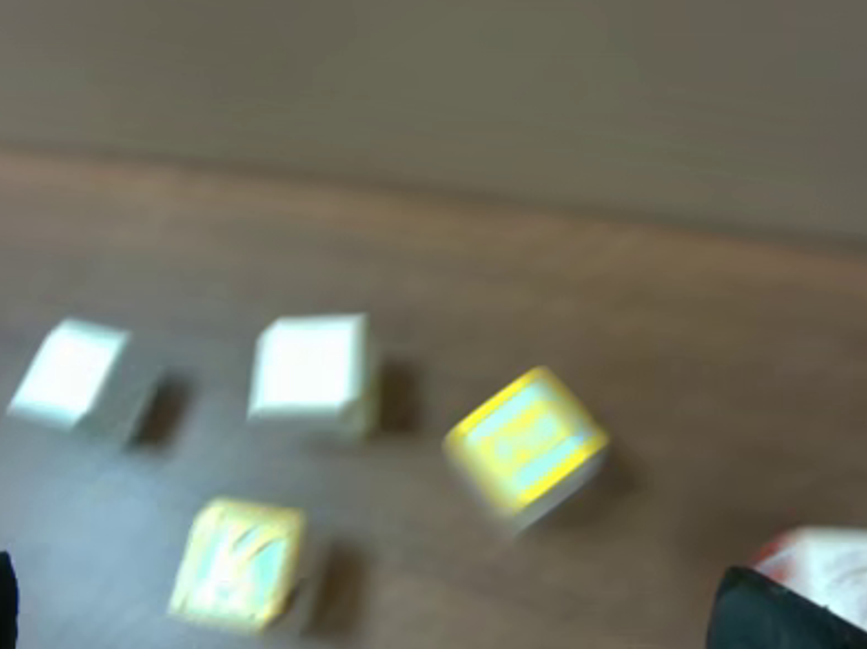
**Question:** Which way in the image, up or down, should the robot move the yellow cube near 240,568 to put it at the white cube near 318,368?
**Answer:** up

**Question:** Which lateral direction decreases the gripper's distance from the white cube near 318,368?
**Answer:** left

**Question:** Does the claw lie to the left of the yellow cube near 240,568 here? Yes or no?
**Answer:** no

